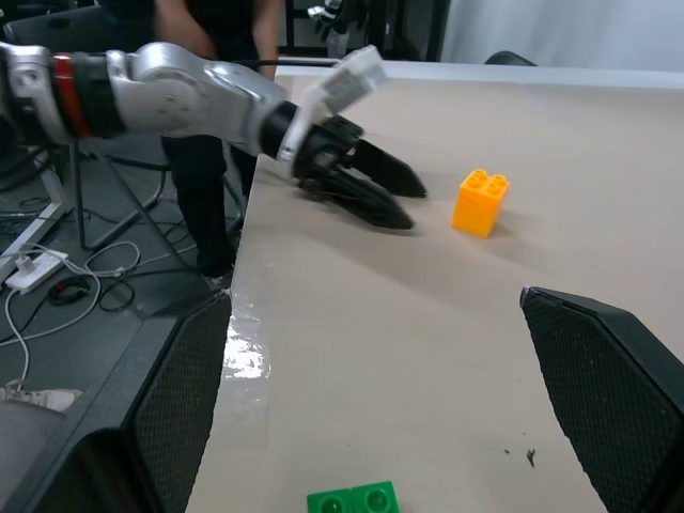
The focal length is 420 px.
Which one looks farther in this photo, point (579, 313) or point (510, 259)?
point (510, 259)

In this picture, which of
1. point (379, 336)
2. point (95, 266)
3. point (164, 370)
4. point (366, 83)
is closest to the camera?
point (164, 370)

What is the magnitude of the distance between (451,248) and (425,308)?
0.230 ft

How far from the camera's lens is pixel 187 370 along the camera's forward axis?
7.3 cm

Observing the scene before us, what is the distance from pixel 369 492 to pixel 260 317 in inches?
5.12

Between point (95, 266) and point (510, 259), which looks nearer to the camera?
point (510, 259)

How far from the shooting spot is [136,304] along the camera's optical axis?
1.31 metres

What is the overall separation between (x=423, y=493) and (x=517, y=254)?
0.19m

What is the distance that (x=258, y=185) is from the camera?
0.38 m

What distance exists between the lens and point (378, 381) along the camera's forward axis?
8.66 inches

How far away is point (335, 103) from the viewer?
1.076 ft

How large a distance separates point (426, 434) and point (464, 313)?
0.285 ft

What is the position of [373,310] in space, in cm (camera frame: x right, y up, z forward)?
(2.3, -3.3, 26.1)

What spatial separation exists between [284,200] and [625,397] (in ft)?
1.04

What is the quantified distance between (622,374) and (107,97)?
335 millimetres

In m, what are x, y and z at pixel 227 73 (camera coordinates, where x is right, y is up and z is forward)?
(-0.085, 0.142, 0.324)

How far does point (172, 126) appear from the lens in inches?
12.54

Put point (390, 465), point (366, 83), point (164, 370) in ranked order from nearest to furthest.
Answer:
point (164, 370), point (390, 465), point (366, 83)

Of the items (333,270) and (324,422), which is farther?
(333,270)

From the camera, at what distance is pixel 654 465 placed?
6.1 centimetres

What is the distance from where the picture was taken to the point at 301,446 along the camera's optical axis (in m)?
0.19

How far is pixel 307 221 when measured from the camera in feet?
1.11

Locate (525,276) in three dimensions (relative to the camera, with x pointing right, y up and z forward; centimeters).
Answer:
(13.0, -1.4, 29.1)
